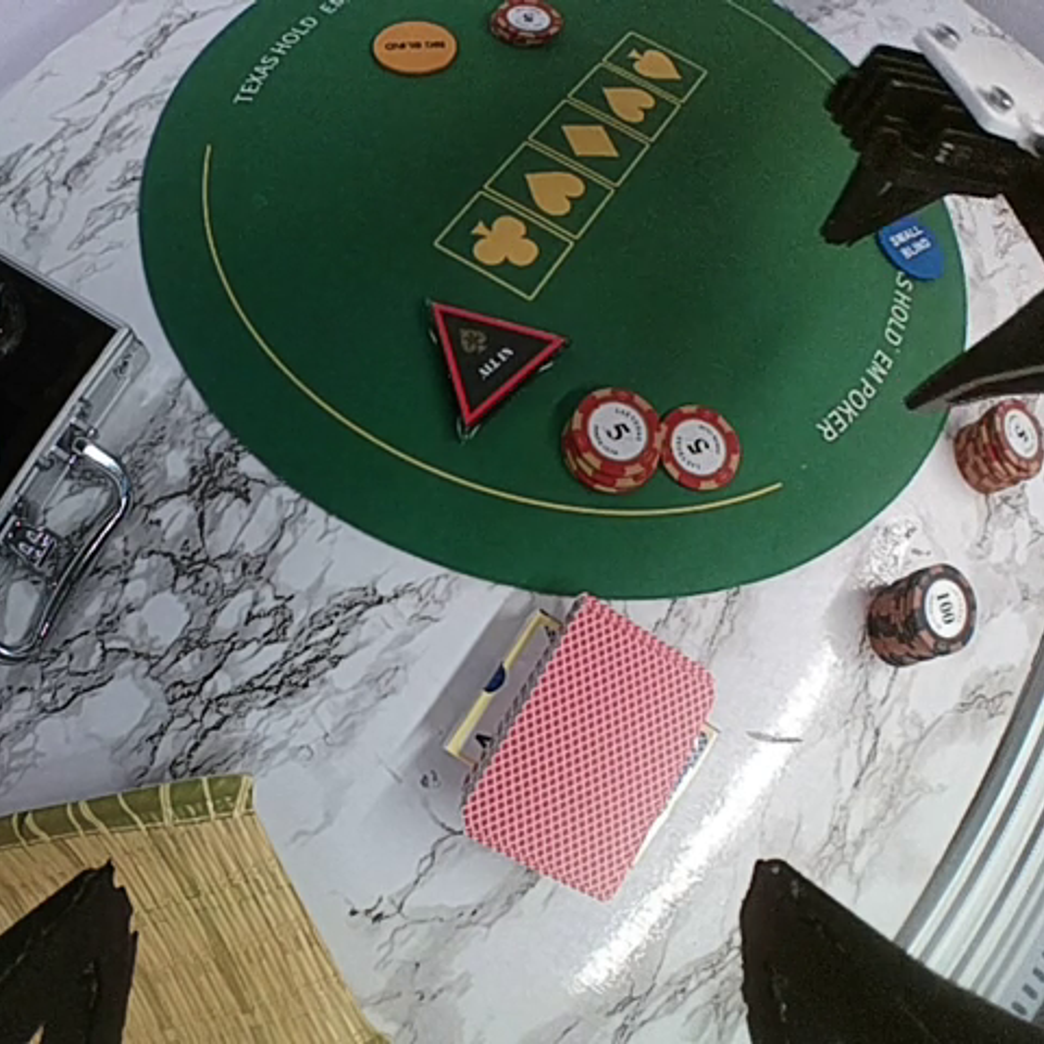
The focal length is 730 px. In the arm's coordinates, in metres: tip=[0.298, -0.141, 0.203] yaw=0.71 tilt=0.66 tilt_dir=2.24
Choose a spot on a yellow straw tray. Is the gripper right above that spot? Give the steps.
Yellow straw tray: at (207, 903)
Where the gripper would land: (422, 782)
Error right in the image ≈ -0.085 m
Error up in the image ≈ -0.048 m
Image right, in the arm's axes = (cos(yaw), sin(yaw)) = (cos(0.71), sin(0.71)) = (0.758, 0.652)
Image up, in the arm's axes = (-sin(yaw), cos(yaw)) = (-0.652, 0.758)
Move = error right * image right + error up * image up = -0.085 * (0.758, 0.652) + (-0.048) * (-0.652, 0.758) = (-0.033, -0.092) m
Goal = tip + move = (0.298, -0.141) + (-0.033, -0.092) = (0.265, -0.233) m
Length of the move = sqrt((-0.033)^2 + (-0.092)^2) = 0.098 m
Lined up (within 0.02 m)? 0.098 >= 0.02, so no
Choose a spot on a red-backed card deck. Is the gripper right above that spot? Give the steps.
Red-backed card deck: at (588, 740)
Where the gripper would land: (422, 782)
Error right in the image ≈ 0.060 m
Error up in the image ≈ 0.017 m
Image right, in the arm's axes = (cos(yaw), sin(yaw)) = (cos(0.71), sin(0.71)) = (0.758, 0.652)
Image up, in the arm's axes = (-sin(yaw), cos(yaw)) = (-0.652, 0.758)
Move = error right * image right + error up * image up = 0.060 * (0.758, 0.652) + 0.017 * (-0.652, 0.758) = (0.034, 0.052) m
Goal = tip + move = (0.298, -0.141) + (0.034, 0.052) = (0.332, -0.089) m
Length of the move = sqrt(0.034^2 + 0.052^2) = 0.062 m
Lined up (within 0.02 m)? 0.062 >= 0.02, so no
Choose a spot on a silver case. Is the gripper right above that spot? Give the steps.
Silver case: at (44, 468)
Where the gripper would land: (422, 782)
Error right in the image ≈ -0.160 m
Error up in the image ≈ 0.128 m
Image right, in the arm's axes = (cos(yaw), sin(yaw)) = (cos(0.71), sin(0.71)) = (0.758, 0.652)
Image up, in the arm's axes = (-sin(yaw), cos(yaw)) = (-0.652, 0.758)
Move = error right * image right + error up * image up = -0.160 * (0.758, 0.652) + 0.128 * (-0.652, 0.758) = (-0.205, -0.007) m
Goal = tip + move = (0.298, -0.141) + (-0.205, -0.007) = (0.093, -0.148) m
Length of the move = sqrt((-0.205)^2 + (-0.007)^2) = 0.205 m
Lined up (within 0.02 m)? 0.205 >= 0.02, so no
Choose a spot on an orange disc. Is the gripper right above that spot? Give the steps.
Orange disc: at (414, 44)
Where the gripper would land: (422, 782)
Error right in the image ≈ 0.002 m
Error up in the image ≈ 0.399 m
Image right, in the arm's axes = (cos(yaw), sin(yaw)) = (cos(0.71), sin(0.71)) = (0.758, 0.652)
Image up, in the arm's axes = (-sin(yaw), cos(yaw)) = (-0.652, 0.758)
Move = error right * image right + error up * image up = 0.002 * (0.758, 0.652) + 0.399 * (-0.652, 0.758) = (-0.259, 0.304) m
Goal = tip + move = (0.298, -0.141) + (-0.259, 0.304) = (0.039, 0.163) m
Length of the move = sqrt((-0.259)^2 + 0.304^2) = 0.399 m
Lined up (within 0.02 m)? 0.399 >= 0.02, so no
